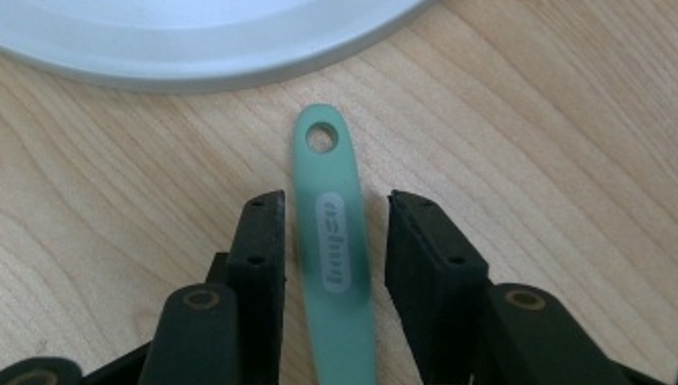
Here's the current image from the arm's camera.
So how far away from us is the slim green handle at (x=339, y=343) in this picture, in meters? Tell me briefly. From the viewpoint of this photo, the slim green handle at (x=339, y=343) is 0.110 m away.
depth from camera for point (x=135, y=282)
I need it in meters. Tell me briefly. Along the camera's viewing axis, point (x=135, y=282) is 0.111 m out.
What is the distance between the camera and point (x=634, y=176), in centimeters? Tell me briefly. Point (x=634, y=176) is at a depth of 12.6 cm.
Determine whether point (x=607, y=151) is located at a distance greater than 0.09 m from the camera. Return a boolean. True
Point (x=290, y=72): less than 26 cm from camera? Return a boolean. True
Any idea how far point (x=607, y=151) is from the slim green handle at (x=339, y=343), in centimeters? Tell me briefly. The straight-line distance between point (x=607, y=151) and the slim green handle at (x=339, y=343) is 8.8 cm.
